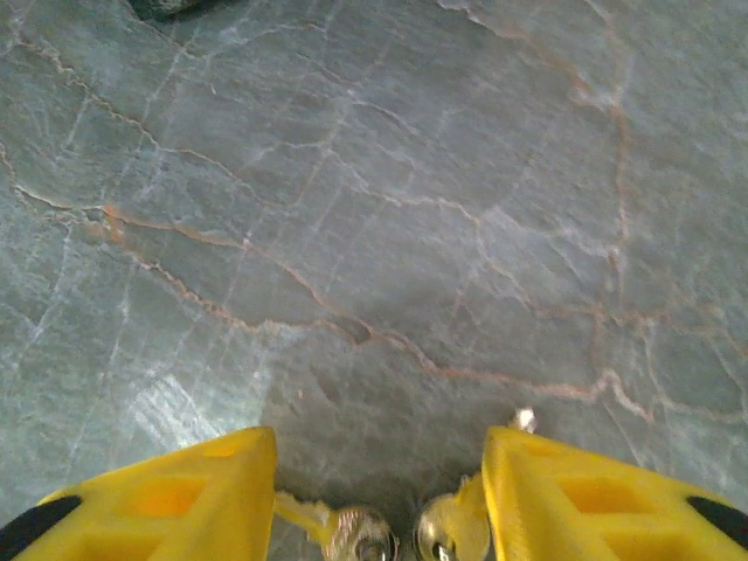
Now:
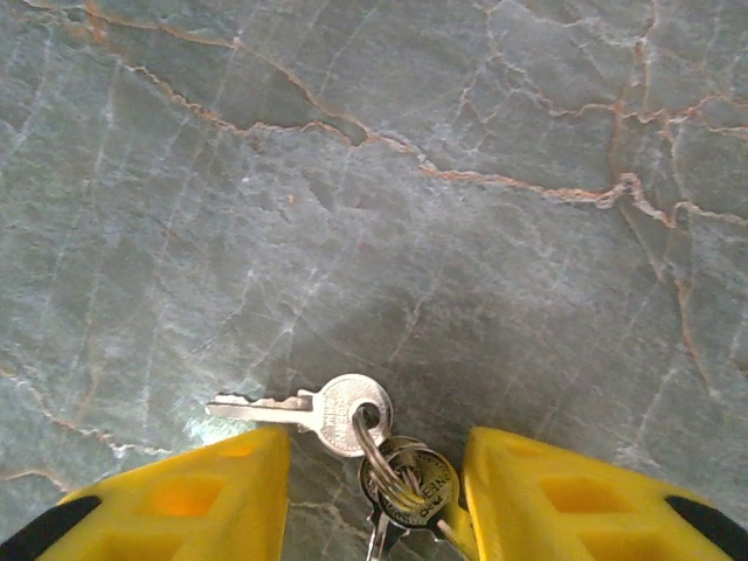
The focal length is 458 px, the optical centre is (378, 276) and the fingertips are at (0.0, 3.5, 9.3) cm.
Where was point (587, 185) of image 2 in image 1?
[572, 382]
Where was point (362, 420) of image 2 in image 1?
out of view
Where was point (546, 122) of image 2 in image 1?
[533, 323]
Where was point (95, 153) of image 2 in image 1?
[110, 346]
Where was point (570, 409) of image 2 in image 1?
out of view
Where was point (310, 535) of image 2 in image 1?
out of view
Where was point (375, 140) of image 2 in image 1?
[378, 339]
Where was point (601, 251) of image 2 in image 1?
[588, 444]
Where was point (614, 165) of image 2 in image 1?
[595, 363]
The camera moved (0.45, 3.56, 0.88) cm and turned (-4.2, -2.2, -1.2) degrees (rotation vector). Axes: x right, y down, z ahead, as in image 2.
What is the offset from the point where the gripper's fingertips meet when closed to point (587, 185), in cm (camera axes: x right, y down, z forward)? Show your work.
In image 1: (572, 382)
Lens distortion: small
Corrected for the turn = (572, 382) rotated by (4.2, 2.2, 1.2) degrees = (588, 353)
Parallax in y = 353 - 185 = 168 px
Pixels from centre = 353 - 276 = 77 px
Depth = (focal length * move down - pixels from centre * move ahead) / parallax = (458 * 3.56 - 77 * 0.88) / 168 = (1630.48 - 67.76) / 168 = 1562.72 / 168 = 9.3 cm
Right of the camera = (x - centre x) * depth / focal length = (587 - 378) * 9.3 / 458 = 4.2 cm
Down from the camera = (y - centre y) * depth / focal length = (185 - 276) * 9.3 / 458 = -1.8 cm
Offset = (right, down, depth) - fingertips = (4.2, -1.8, 9.3) - (0.0, 3.5, 9.3) = (4.2, -5.3, 0.0) cm
Between the fingers? no
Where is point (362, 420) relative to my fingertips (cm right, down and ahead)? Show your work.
In image 1: out of view, so can't triangulate
Estimated depth ≈ 9.3 cm
Right of the camera = (x - centre x) * depth / focal length = (362 - 378) * 9.3 / 458 = -0.3 cm
Down from the camera = (y - centre y) * depth / focal length = (420 - 276) * 9.3 / 458 = 2.9 cm
Offset = (right, down, depth) - fingertips = (-0.3, 2.9, 9.3) - (0.0, 3.5, 9.3) = (-0.3, -0.6, 0.0) cm
Between the fingers? yes
